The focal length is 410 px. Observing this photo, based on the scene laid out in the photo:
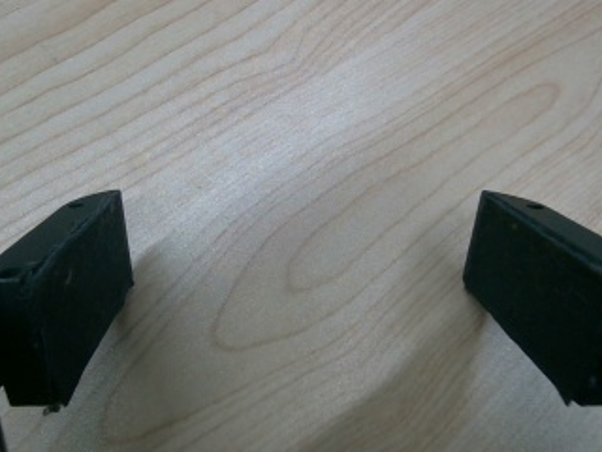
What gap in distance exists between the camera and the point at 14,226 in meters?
0.101

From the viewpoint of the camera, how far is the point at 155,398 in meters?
0.089

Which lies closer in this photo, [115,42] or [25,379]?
[25,379]

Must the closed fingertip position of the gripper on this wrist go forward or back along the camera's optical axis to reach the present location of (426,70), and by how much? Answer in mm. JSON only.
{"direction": "forward", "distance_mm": 19}

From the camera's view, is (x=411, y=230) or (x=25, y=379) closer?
(x=25, y=379)

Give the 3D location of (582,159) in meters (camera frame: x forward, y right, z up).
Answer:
(0.121, 0.079, 0.019)

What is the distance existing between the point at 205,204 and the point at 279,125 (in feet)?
0.106

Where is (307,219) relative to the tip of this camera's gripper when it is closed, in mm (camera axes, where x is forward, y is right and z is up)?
(-4, 1, 4)

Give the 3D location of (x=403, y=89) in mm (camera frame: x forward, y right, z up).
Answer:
(127, 31, 42)

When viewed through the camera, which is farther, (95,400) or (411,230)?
(411,230)

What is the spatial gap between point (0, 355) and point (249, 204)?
0.212 ft

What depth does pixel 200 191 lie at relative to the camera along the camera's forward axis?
109 mm

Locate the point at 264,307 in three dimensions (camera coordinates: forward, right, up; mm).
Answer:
(98, -9, -20)

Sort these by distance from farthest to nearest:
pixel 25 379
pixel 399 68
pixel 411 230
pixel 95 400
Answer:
1. pixel 399 68
2. pixel 411 230
3. pixel 95 400
4. pixel 25 379

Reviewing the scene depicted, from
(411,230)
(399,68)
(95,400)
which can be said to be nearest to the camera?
(95,400)

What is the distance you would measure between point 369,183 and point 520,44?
0.075m

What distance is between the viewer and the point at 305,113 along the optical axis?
0.121m

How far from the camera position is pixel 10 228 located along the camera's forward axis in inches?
3.98

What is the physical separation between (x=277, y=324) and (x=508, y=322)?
49mm

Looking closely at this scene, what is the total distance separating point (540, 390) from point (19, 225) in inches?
5.27

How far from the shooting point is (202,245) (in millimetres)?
103

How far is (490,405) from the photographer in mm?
94

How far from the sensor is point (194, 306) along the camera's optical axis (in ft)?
0.319

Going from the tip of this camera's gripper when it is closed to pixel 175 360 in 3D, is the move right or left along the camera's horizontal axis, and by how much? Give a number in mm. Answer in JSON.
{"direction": "left", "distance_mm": 30}

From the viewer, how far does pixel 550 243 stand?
7.5 cm

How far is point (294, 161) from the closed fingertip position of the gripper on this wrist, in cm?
2.1

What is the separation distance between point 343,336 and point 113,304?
0.171 feet
